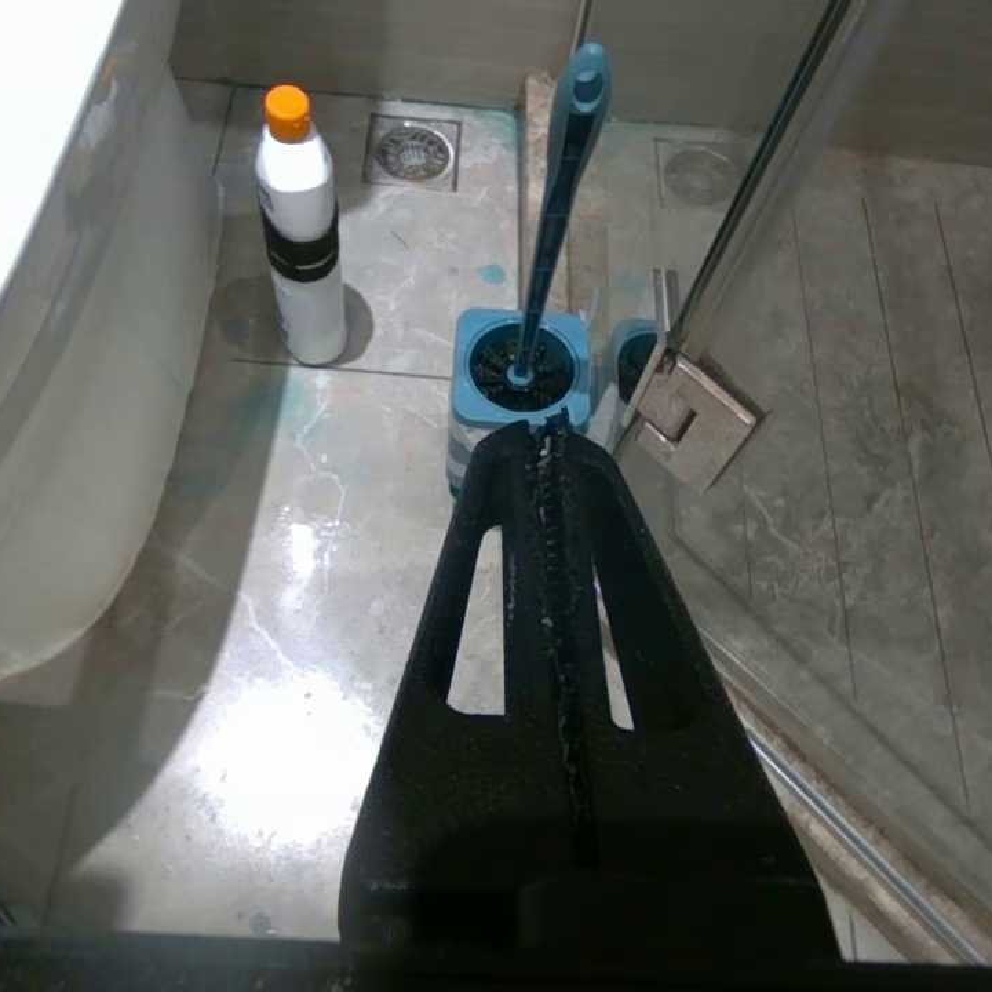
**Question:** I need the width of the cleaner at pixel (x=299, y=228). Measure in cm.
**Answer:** ~5.8 centimetres

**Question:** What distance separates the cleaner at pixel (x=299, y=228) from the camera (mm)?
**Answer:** ~681 millimetres

